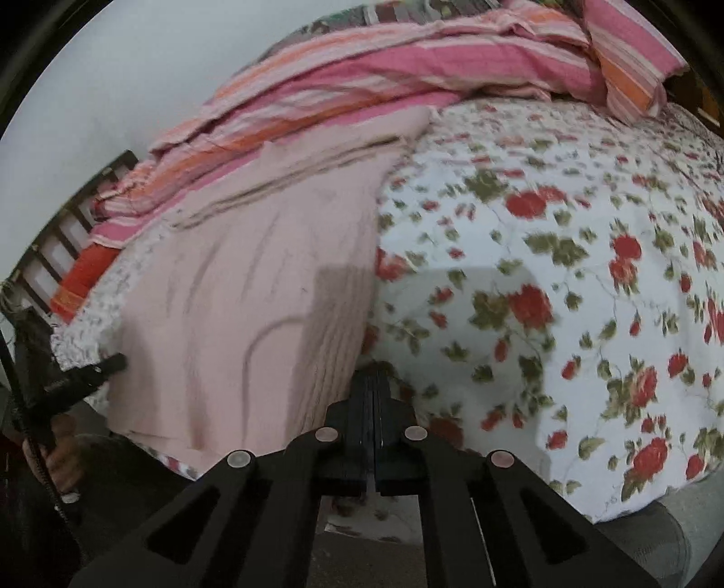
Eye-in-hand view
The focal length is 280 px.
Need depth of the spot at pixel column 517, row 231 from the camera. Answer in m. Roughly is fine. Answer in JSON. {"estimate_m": 0.12}
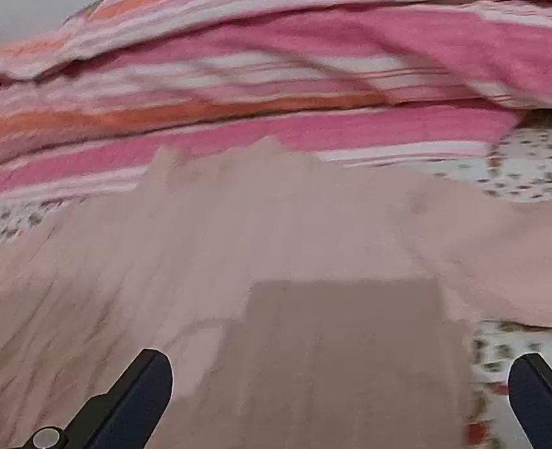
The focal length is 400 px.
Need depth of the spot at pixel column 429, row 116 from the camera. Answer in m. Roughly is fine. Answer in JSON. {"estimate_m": 0.36}
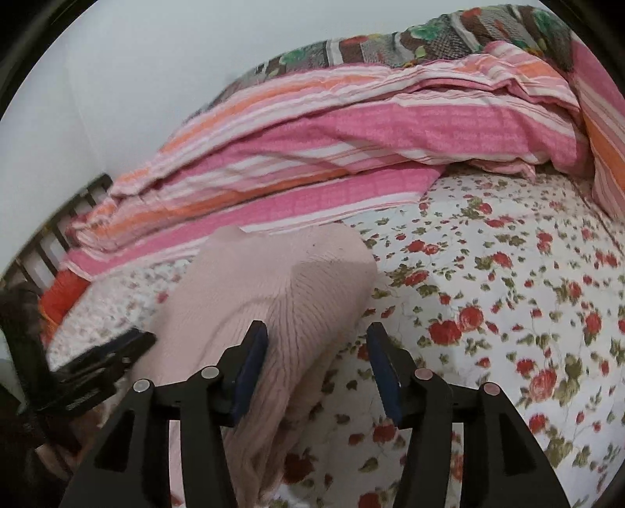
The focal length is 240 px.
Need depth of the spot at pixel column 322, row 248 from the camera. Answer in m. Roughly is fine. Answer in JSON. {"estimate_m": 0.18}
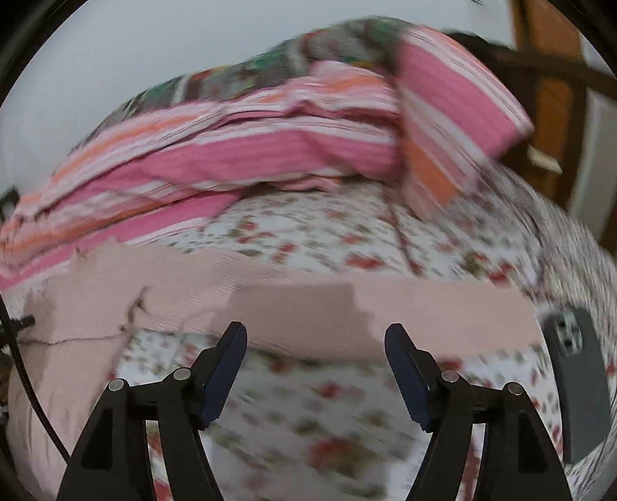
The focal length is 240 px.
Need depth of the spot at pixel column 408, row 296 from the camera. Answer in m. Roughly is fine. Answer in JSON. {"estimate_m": 0.19}
